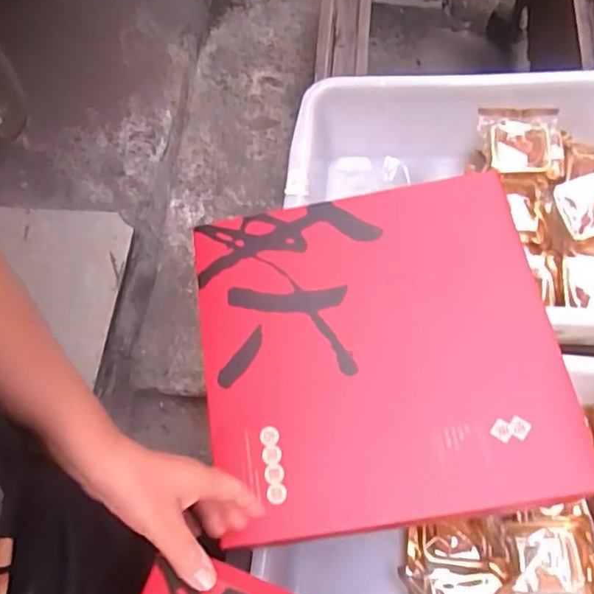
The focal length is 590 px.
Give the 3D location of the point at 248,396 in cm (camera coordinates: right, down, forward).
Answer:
(-4.9, 10.1, 59.5)

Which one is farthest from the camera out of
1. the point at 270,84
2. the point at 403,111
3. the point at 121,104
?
the point at 270,84

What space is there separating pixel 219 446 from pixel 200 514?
0.087 meters

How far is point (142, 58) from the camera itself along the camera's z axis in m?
1.599

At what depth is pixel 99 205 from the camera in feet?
4.359

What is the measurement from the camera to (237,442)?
576 millimetres

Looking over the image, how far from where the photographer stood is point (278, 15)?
1808 mm

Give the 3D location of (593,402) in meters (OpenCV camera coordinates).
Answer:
(0.352, 0.125, 0.701)

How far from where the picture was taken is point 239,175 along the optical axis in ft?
5.007

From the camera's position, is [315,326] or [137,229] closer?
[315,326]

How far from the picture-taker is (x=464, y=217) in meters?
0.641

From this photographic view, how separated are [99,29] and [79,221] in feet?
2.356

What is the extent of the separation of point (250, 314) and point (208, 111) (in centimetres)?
113.9

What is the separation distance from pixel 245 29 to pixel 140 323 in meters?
1.002

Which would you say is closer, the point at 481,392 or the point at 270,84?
the point at 481,392

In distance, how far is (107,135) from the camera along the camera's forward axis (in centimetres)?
144.1

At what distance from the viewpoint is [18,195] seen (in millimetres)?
1383

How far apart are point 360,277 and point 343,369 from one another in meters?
0.105

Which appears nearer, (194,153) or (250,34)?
(194,153)

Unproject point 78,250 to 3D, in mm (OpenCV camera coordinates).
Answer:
(-451, -95, 1199)

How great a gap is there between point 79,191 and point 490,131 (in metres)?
0.938

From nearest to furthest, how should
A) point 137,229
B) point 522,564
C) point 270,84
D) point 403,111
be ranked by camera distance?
point 522,564, point 403,111, point 137,229, point 270,84

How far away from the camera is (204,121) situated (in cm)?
159.8
